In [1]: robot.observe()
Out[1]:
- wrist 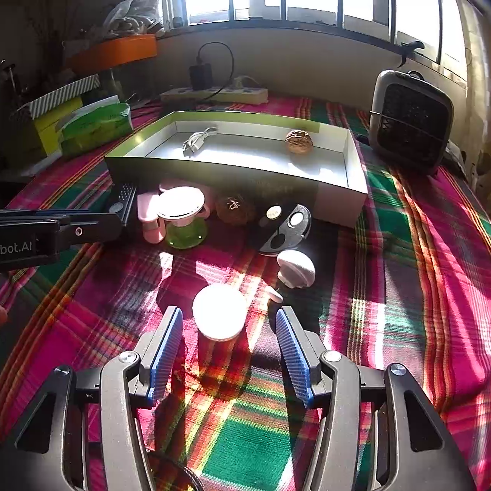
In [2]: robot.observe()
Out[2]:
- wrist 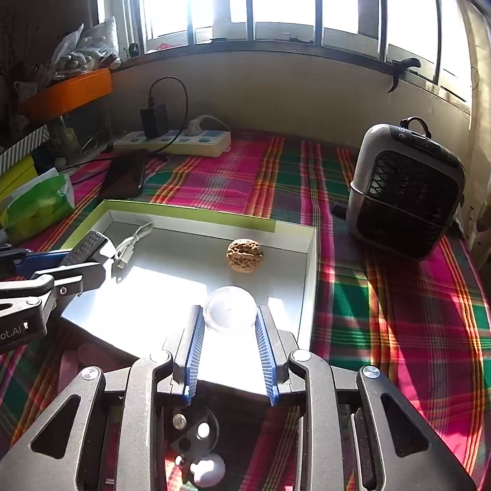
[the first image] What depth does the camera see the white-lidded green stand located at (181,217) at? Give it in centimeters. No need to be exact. approx. 14 centimeters
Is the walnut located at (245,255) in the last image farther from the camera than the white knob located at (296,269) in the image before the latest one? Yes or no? yes
